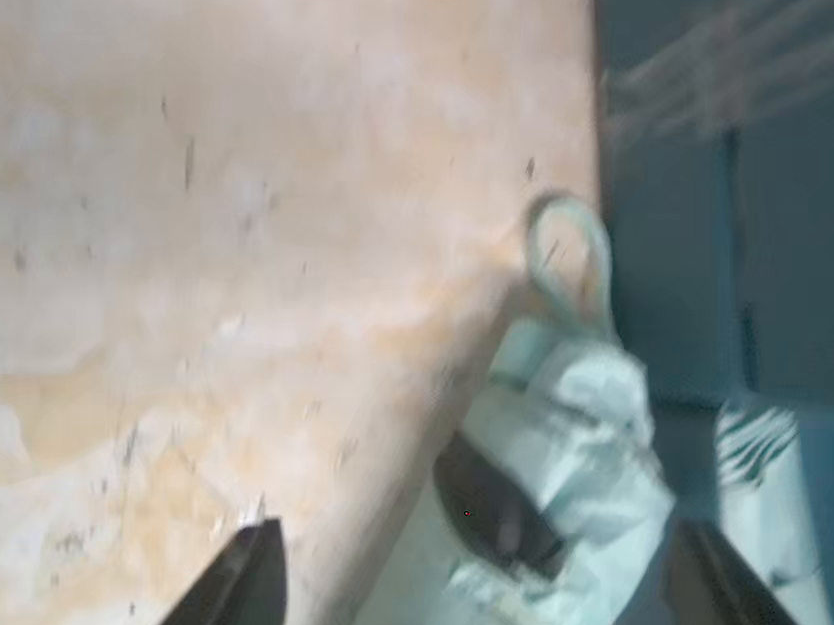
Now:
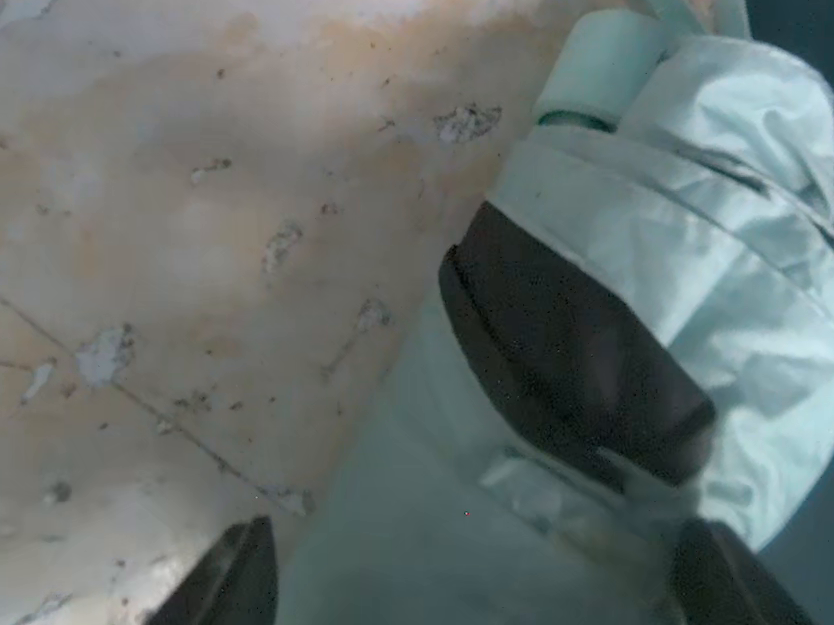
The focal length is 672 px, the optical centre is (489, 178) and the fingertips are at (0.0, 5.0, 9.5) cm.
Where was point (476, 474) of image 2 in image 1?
[447, 576]
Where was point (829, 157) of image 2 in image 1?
[641, 404]
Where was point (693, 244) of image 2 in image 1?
[551, 457]
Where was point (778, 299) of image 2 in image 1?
[605, 484]
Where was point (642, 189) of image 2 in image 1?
[534, 424]
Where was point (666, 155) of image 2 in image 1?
[547, 405]
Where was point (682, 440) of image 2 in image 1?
[550, 557]
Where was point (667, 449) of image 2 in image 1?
[543, 562]
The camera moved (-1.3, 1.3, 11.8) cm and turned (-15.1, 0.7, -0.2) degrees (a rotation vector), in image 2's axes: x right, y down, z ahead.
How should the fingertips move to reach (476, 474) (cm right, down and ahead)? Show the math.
Same point in image 1: (447, 576)
Lens distortion: small, but non-square pixels can throw off triangulation
Estimated depth ≈ 9.7 cm
Right of the camera ≈ -0.2 cm
Down from the camera ≈ 4.0 cm
Offset = (right, down, depth) − fingertips = (-0.2, 4.0, 9.7) − (0.0, 5.0, 9.5) = (-0.2, -1.0, 0.2) cm
Between the fingers? maybe
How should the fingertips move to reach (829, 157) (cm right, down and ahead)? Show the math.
Same point in image 1: (641, 404)
Lens distortion: small
With the camera's turn undone = (641, 404) rotated by (15.1, -0.7, 0.2) degrees = (624, 219)
Parallax in x = 624 − 829 = -205 px
Pixels from centre = 624 − 489 = 135 px
Depth = (focal length × move right − pixels from centre × move ahead) / parallax = (672 × (-1.3) − 135 × 11.8) / (-205) = (-873.6 − 1593) / (-205) = -2466.6 / (-205) = 12.0 cm
Right of the camera = (x − centre x) × depth / focal length = (829 − 489) × 12.0 / 672 = 6.1 cm
Down from the camera = (y − centre y) × depth / focal length = (157 − 178) × 12.0 / 672 = -0.4 cm
Offset = (right, down, depth) − fingertips = (6.1, -0.4, 12.0) − (0.0, 5.0, 9.5) = (6.1, -5.4, 2.5) cm
Between the fingers? no
